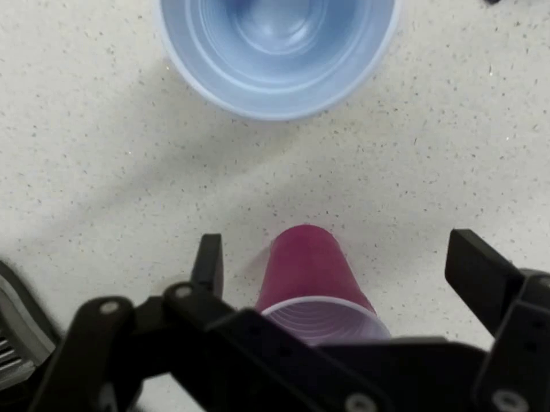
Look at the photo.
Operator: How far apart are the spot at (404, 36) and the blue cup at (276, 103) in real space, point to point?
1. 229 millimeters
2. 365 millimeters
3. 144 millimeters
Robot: 3. 144 millimeters
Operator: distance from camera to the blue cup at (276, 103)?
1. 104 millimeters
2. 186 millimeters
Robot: 2. 186 millimeters
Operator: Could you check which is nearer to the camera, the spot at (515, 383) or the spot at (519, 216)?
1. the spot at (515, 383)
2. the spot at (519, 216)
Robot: 1. the spot at (515, 383)
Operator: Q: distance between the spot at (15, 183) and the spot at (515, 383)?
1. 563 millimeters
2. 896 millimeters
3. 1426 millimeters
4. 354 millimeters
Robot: 4. 354 millimeters
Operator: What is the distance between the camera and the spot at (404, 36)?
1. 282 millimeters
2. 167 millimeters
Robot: 1. 282 millimeters
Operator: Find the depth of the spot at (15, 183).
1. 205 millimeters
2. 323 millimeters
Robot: 2. 323 millimeters
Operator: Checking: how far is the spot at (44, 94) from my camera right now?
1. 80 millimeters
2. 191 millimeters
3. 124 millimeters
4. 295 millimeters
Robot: 4. 295 millimeters
